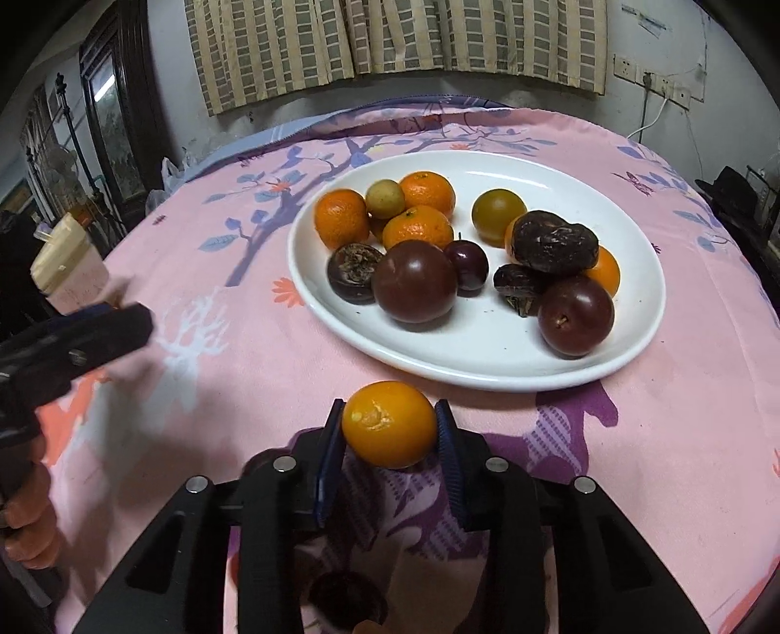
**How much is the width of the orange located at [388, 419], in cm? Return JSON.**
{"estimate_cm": 3.2}

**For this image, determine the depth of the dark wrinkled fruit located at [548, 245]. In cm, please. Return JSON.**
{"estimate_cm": 11.5}

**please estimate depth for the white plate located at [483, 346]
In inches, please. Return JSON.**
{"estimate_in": 5.8}

